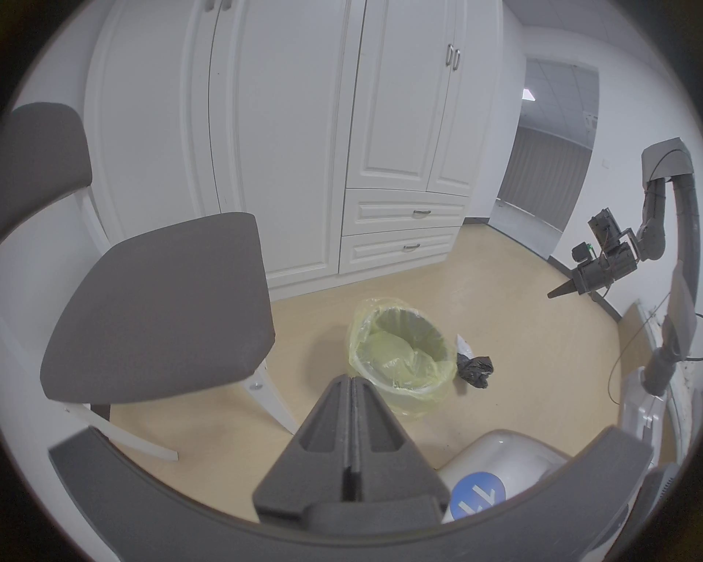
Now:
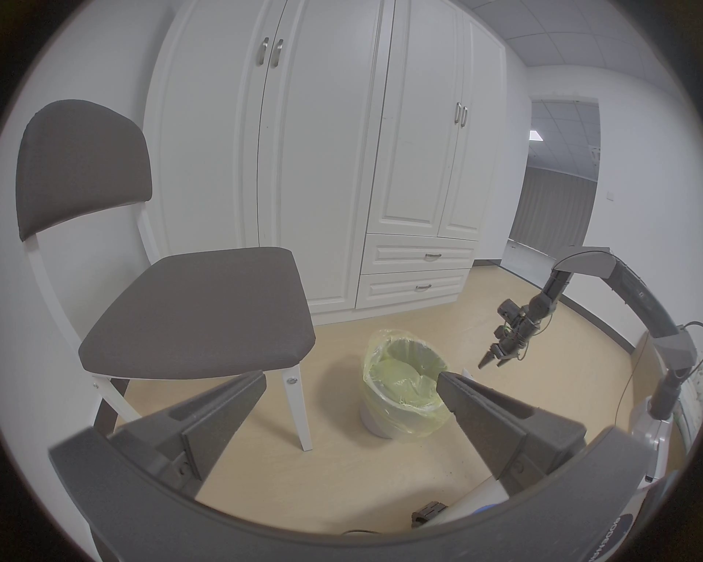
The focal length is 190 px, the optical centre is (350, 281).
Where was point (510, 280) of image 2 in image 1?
[499, 239]
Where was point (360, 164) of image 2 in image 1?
[335, 107]
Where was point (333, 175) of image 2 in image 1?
[302, 121]
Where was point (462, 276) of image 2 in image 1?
[452, 234]
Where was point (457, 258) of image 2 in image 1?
[447, 215]
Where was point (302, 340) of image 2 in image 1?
[253, 342]
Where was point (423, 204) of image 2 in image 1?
[410, 154]
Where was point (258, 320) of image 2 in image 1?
[196, 315]
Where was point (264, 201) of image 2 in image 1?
[220, 159]
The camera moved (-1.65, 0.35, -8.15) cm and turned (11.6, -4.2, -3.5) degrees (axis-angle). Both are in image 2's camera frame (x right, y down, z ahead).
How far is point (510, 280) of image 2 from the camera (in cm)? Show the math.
Same point in image 1: (499, 239)
Lens distortion: too large to triangulate
Depth ≈ 183.3 cm
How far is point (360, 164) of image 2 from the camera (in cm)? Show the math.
Same point in image 1: (335, 107)
Lens distortion: too large to triangulate
Depth ≈ 60.4 cm
